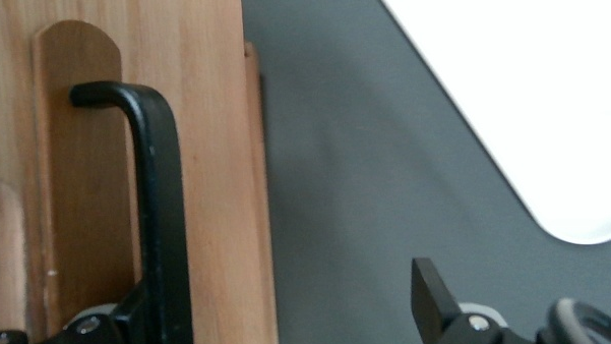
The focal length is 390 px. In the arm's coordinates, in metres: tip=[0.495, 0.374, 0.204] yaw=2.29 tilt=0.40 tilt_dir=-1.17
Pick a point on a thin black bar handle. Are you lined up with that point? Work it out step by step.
Thin black bar handle: pixel (168, 313)
Spot straight below the gripper: (399, 184)
Error right in the picture: about -0.014 m
Error up in the picture: about 0.002 m
Picture right, in the arm's axes = (cos(yaw), sin(yaw)) = (cos(2.29), sin(2.29)) = (-0.659, 0.752)
Picture up, in the arm's axes = (-sin(yaw), cos(yaw)) = (-0.752, -0.659)
Move = error right * picture right + error up * picture up = -0.014 * (-0.659, 0.752) + 0.002 * (-0.752, -0.659) = (0.008, -0.012) m
Goal = tip + move = (0.495, 0.374) + (0.008, -0.012) = (0.503, 0.362) m
Length of the move = sqrt(0.008^2 + (-0.012)^2) = 0.014 m
Lined up (within 0.02 m)? 0.014 < 0.02, so yes
